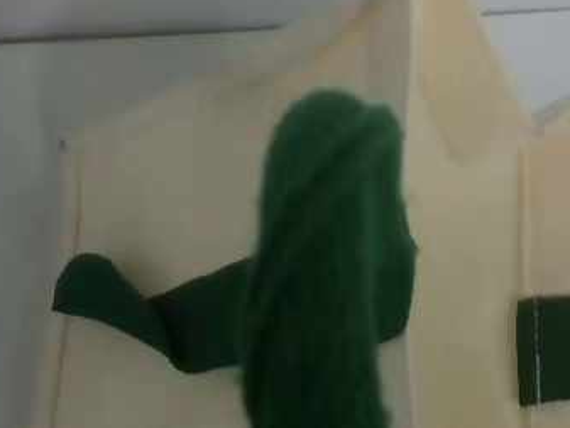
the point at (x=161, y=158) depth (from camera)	18.0in
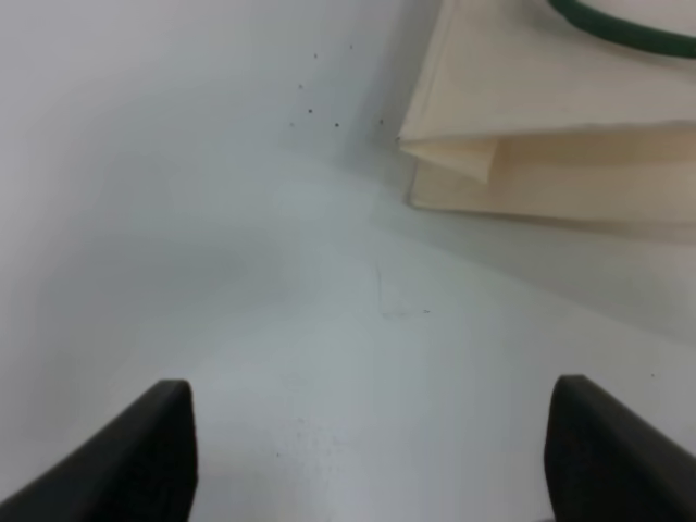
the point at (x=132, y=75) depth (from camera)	18.4in
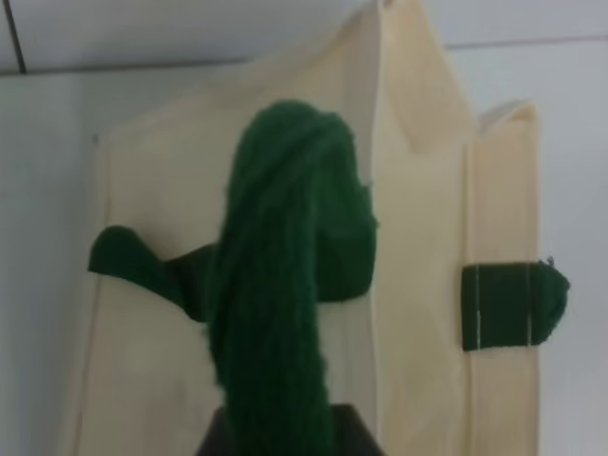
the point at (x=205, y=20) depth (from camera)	17.8in
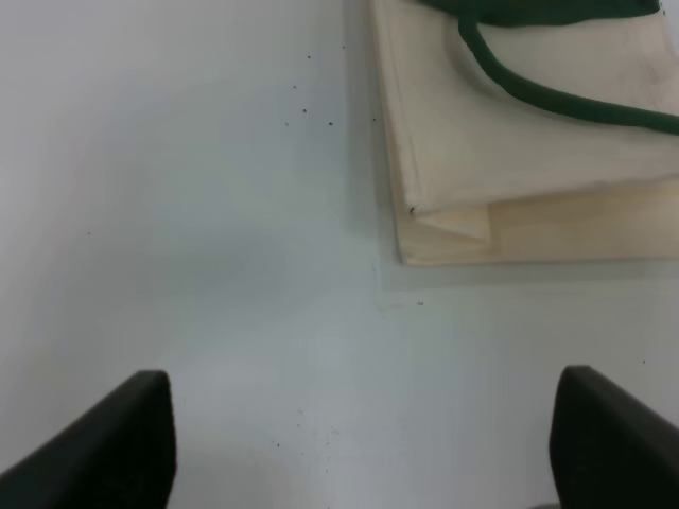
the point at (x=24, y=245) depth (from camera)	15.6in
